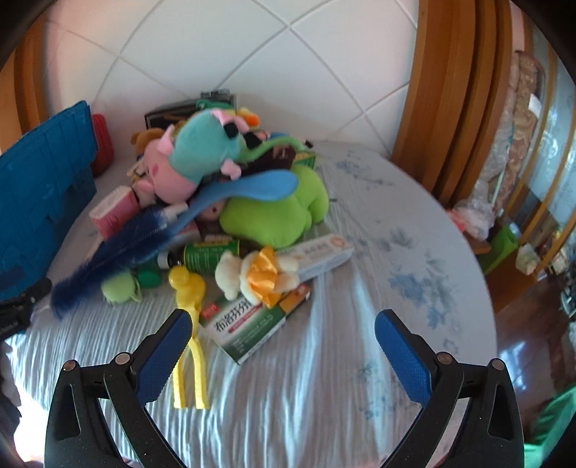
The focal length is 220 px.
[request] Measure the orange bow seen at <262, 272> for me, longest side.
[reply] About 63 mm.
[request] how wide would u say the orange bow seen at <262, 272> is
[reply] About 35 mm.
[request] distance from camera to the green plush seen at <277, 225>?
[reply] About 286 mm.
[request] distance from camera to the orange bow seen at <262, 272>?
[reply] About 248 mm.
